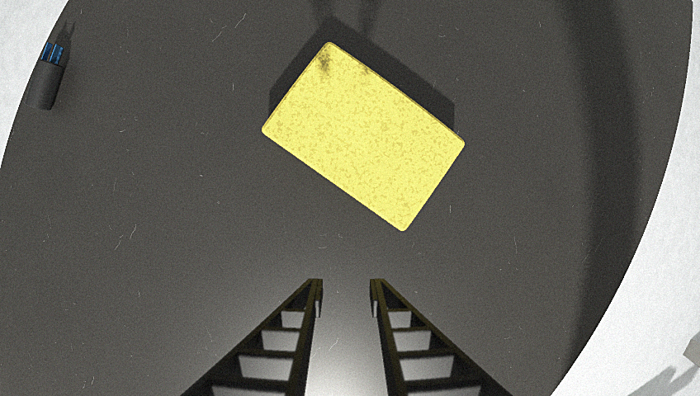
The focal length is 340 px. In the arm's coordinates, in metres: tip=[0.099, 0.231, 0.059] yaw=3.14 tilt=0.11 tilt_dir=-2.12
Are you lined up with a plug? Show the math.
Plug: at (45, 79)
Going straight down, the gripper lands at: (337, 232)
Offset right in the picture ≈ -0.239 m
Offset up in the picture ≈ 0.124 m
Picture right, in the arm's axes = (cos(yaw), sin(yaw)) = (cos(3.14), sin(3.14)) = (-1.000, 0.002)
Picture up, in the arm's axes = (-sin(yaw), cos(yaw)) = (-0.002, -1.000)
Move = offset right × picture right + offset up × picture up = -0.239 × (-1.000, 0.002) + 0.124 × (-0.002, -1.000) = (0.239, -0.124) m
New position = tip + move = (0.099, 0.231) + (0.239, -0.124) = (0.338, 0.107) m
Length of the move = √(0.239² + (-0.124)²) = 0.269 m
Lined up (within 0.02 m)? 0.269 ≥ 0.02, so no
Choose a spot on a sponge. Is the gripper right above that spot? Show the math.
Sponge: at (364, 135)
Going straight down, the gripper lands at: (337, 232)
Offset right in the picture ≈ 0.016 m
Offset up in the picture ≈ 0.065 m
Picture right, in the arm's axes = (cos(yaw), sin(yaw)) = (cos(3.14), sin(3.14)) = (-1.000, 0.002)
Picture up, in the arm's axes = (-sin(yaw), cos(yaw)) = (-0.002, -1.000)
Move = offset right × picture right + offset up × picture up = 0.016 × (-1.000, 0.002) + 0.065 × (-0.002, -1.000) = (-0.016, -0.065) m
New position = tip + move = (0.099, 0.231) + (-0.016, -0.065) = (0.083, 0.166) m
Length of the move = √((-0.016)² + (-0.065)²) = 0.067 m
Lined up (within 0.02 m)? 0.067 ≥ 0.02, so no
